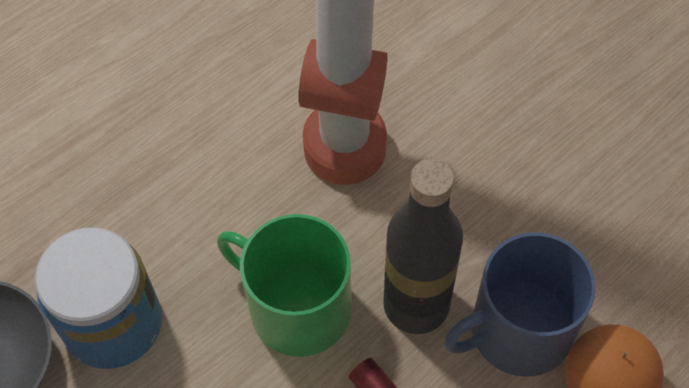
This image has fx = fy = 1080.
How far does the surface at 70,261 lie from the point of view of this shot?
34.2 inches
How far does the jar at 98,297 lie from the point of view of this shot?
33.6 inches
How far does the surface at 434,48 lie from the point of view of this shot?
43.3 inches
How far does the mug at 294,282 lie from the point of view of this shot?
38.4 inches
